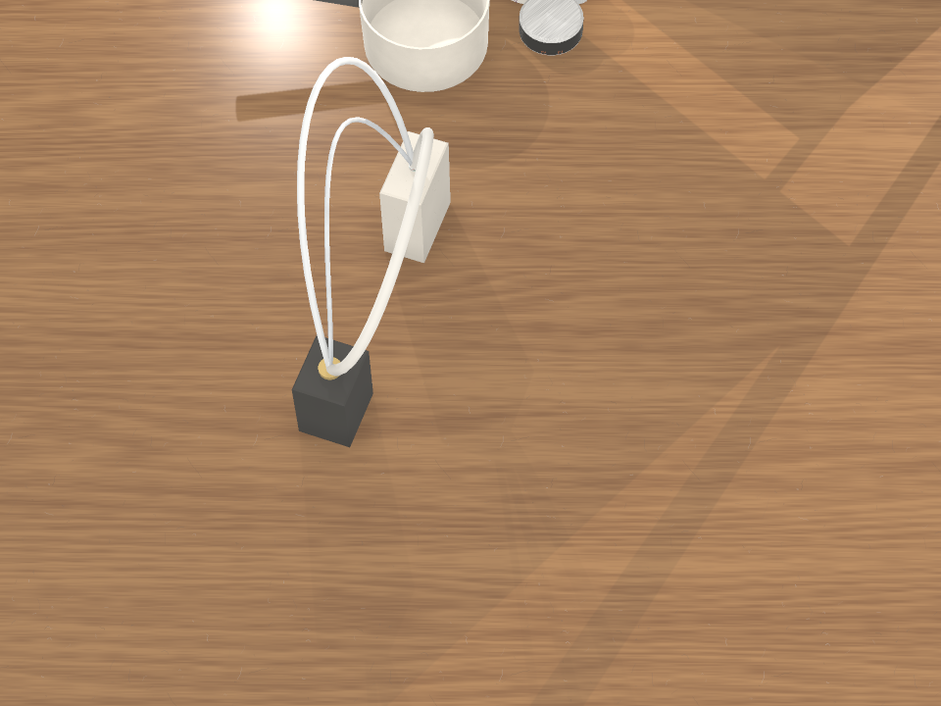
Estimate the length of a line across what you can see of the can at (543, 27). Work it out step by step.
Physical size ~ 8.3 cm
Endpoints: (520, 27), (582, 27)
Size in pixels = 582 - 520 = 62 px
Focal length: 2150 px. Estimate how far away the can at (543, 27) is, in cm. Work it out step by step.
Distance = focal length * physical size / size in pixels = 2150 * 8.3 / 62 = 287.8 cm
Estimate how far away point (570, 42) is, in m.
2.837
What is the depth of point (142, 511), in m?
2.534
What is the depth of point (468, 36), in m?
2.755
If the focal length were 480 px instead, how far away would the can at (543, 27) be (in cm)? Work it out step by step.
Distance = focal length * physical size / size in pixels = 480 * 8.3 / 62 = 64.3 cm
